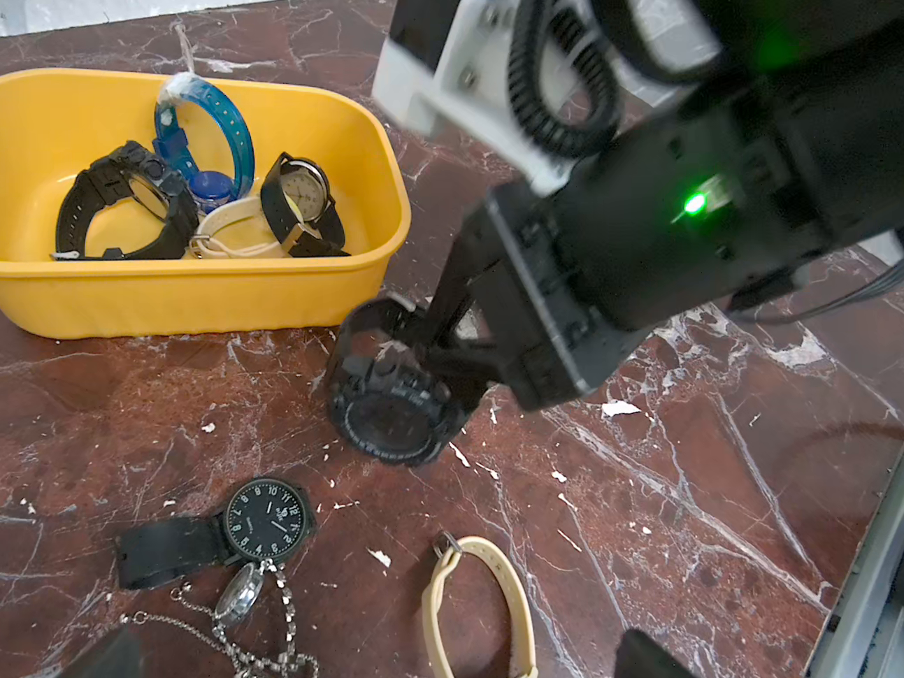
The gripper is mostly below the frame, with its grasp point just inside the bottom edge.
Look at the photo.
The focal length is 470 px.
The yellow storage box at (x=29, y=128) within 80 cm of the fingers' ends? Yes.
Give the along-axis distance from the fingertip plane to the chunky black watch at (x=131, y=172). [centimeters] Still 25.3 cm.
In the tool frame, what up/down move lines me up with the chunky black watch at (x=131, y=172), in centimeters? Move the gripper 6.9 cm up.
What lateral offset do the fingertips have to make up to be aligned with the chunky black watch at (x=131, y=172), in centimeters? That's 15.5 cm left.
